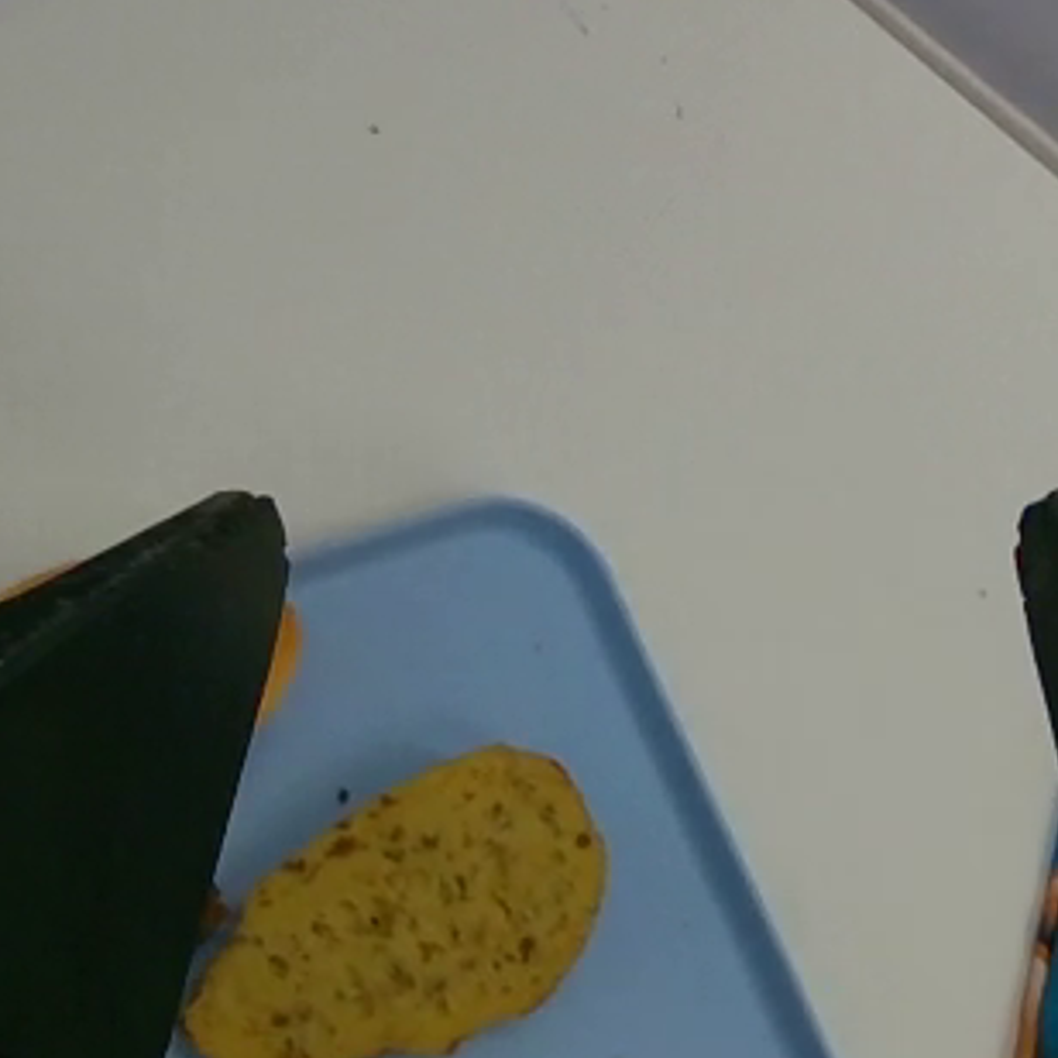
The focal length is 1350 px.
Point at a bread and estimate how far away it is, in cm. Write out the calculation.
Pixel: (437, 912)
Edge pixels: (189, 1037), (595, 834)
Size in pixels = sqrt((595 - 189)^2 + (1037 - 834)^2) = 454 px
Real size: about 10.0 cm
Depth = focal length * real size / size in pixels = 1350 * 10.0 / 454 = 29.7 cm
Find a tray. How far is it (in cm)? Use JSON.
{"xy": [468, 626], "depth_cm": 37.8}
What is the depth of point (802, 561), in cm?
44.7
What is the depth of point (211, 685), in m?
0.13
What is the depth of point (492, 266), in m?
0.44
